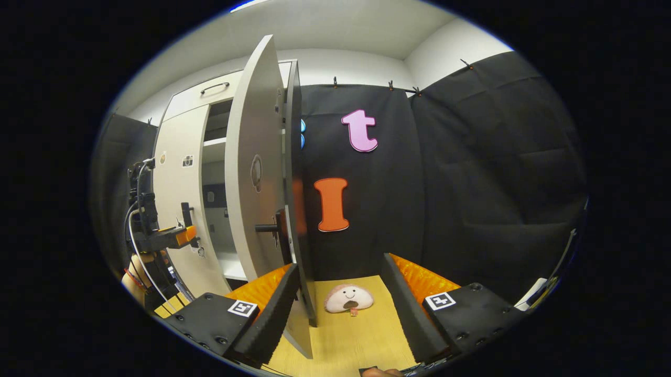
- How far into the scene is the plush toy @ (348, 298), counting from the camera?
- 10.0 inches
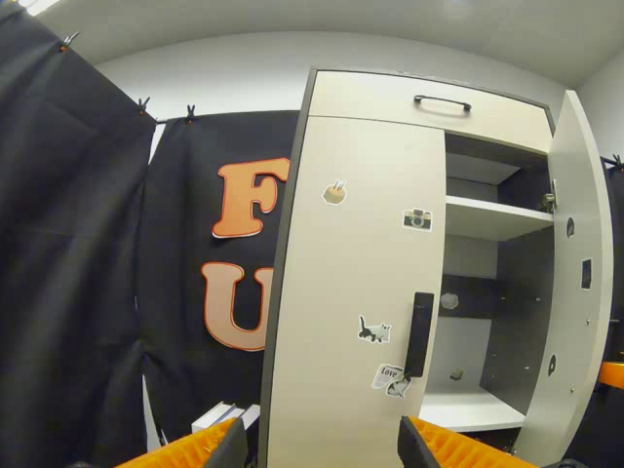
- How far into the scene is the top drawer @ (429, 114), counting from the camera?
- 21.1 inches
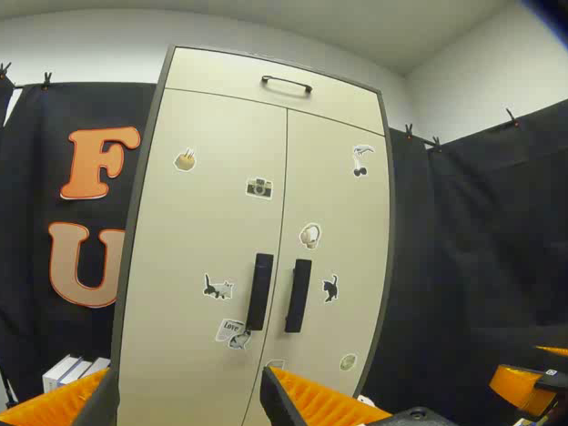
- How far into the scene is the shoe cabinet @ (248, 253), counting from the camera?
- 19.5 inches
